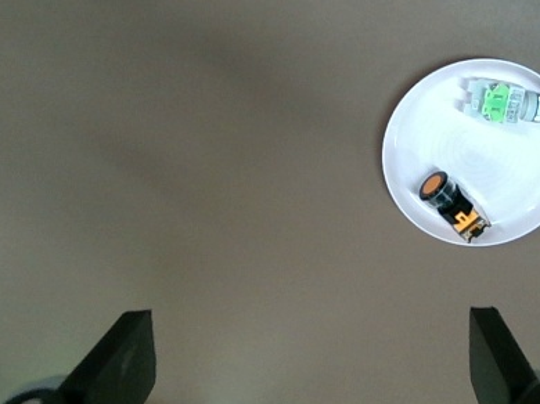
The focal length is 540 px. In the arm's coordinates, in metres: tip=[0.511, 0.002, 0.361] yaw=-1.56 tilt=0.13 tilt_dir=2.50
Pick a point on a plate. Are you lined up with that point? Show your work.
Plate: at (514, 169)
Going straight down, the gripper lands at: (360, 105)
Error right in the image: about 0.149 m
Error up in the image: about -0.063 m
Image right, in the arm's axes = (cos(yaw), sin(yaw)) = (cos(-1.56), sin(-1.56)) = (0.011, -1.000)
Image up, in the arm's axes = (-sin(yaw), cos(yaw)) = (1.000, 0.011)
Move = error right * image right + error up * image up = 0.149 * (0.011, -1.000) + (-0.063) * (1.000, 0.011) = (-0.061, -0.150) m
Goal = tip + move = (0.511, 0.002) + (-0.061, -0.150) = (0.450, -0.148) m
Length of the move = sqrt((-0.061)^2 + (-0.150)^2) = 0.162 m
Lined up (within 0.02 m)? 0.162 >= 0.02, so no
